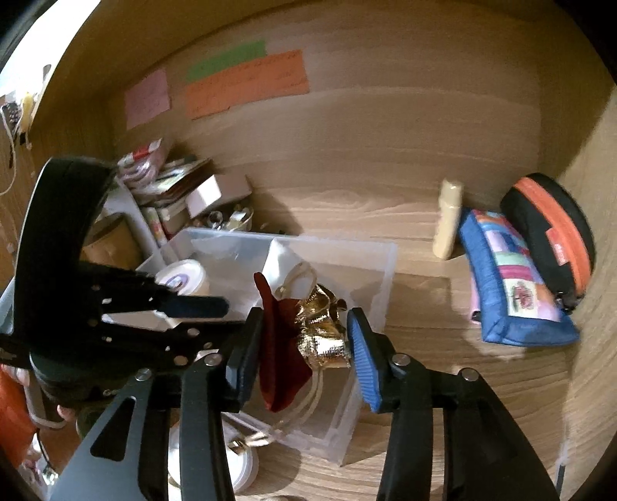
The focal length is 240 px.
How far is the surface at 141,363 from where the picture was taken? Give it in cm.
8.5
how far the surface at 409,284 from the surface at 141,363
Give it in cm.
26.2
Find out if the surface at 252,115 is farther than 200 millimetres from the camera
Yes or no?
yes
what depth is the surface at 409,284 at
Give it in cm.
25.5
